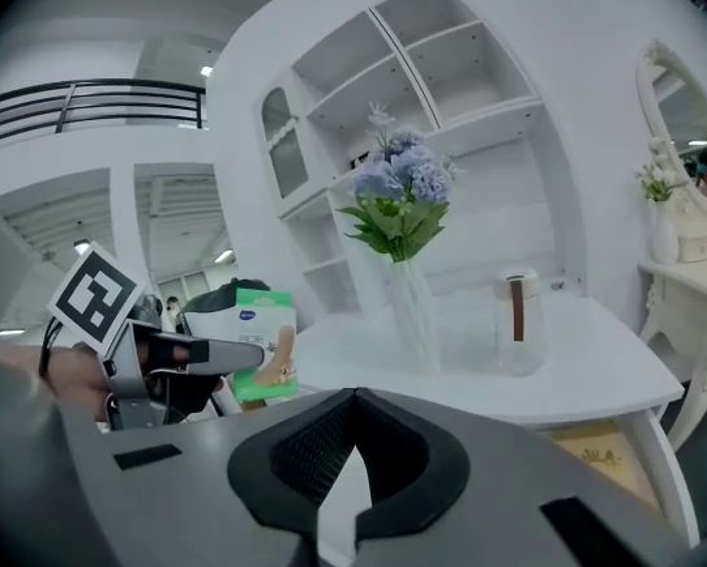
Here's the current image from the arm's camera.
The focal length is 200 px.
larger camera distance the spot at [508, 319] or the spot at [195, 230] ... spot at [195, 230]
est. distance the spot at [436, 342] to the spot at [195, 230] (cm) ... 428.9
distance from the spot at [508, 319] to the spot at [244, 182] (cm) ... 167.8
the spot at [188, 258] depth (from camera) (cm) ... 362.9
which nearer the spot at [465, 183] or the spot at [369, 242] ... spot at [369, 242]
